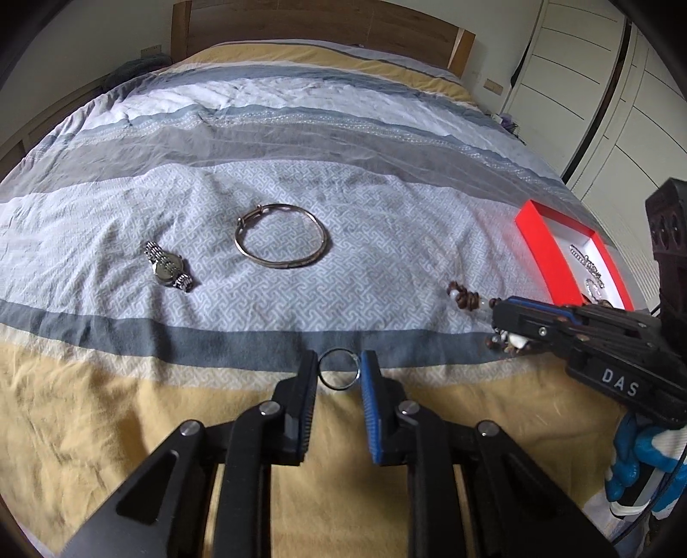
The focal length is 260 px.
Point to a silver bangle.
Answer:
(281, 242)

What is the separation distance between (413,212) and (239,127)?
27.2cm

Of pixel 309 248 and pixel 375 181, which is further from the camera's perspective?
pixel 375 181

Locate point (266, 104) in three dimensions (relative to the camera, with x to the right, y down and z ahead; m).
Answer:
(-0.136, -0.342, 0.389)

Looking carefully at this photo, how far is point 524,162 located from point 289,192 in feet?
2.353

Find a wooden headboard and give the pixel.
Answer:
(317,21)

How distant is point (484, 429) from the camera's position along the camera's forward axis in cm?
6.3

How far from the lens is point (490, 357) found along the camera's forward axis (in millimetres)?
162

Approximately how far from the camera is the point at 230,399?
11.9 centimetres

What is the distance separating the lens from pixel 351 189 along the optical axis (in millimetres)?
240

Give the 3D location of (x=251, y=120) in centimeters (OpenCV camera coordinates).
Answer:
(-13.4, -25.5, 32.6)

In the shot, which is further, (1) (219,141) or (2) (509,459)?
(1) (219,141)

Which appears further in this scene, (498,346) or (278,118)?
(278,118)

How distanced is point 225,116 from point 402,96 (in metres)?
0.577

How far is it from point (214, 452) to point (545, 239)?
33.1 centimetres

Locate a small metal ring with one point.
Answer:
(338, 374)

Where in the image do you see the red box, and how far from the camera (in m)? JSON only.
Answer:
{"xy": [533, 240], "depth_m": 0.246}

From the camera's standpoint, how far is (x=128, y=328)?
0.407 feet

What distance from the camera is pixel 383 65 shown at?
35.88 inches

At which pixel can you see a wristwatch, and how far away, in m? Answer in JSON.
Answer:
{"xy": [168, 266], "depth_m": 0.155}

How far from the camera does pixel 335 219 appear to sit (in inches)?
8.32

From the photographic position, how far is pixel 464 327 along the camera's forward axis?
173 millimetres
